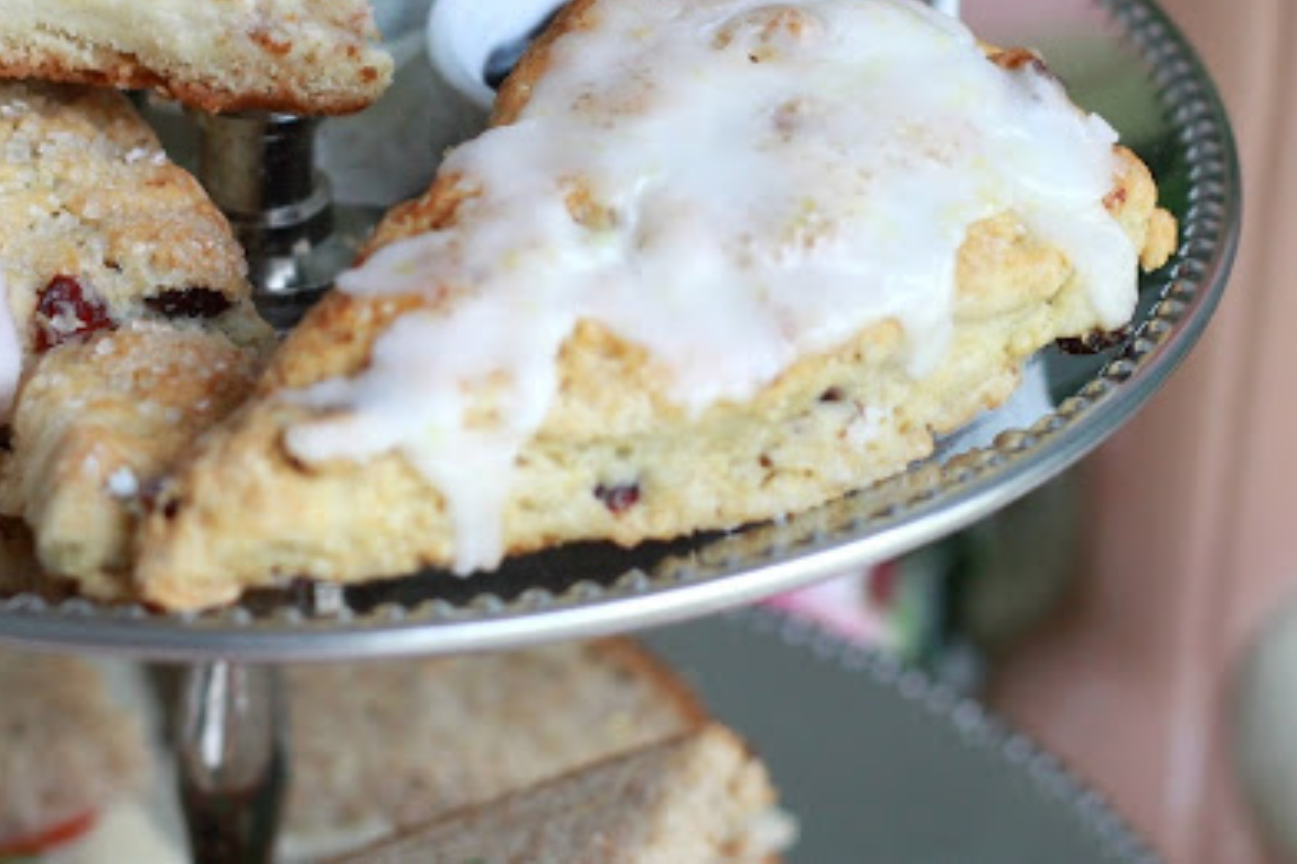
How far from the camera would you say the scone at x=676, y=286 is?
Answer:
40.2cm
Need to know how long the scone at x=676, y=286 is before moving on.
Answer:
10.5cm
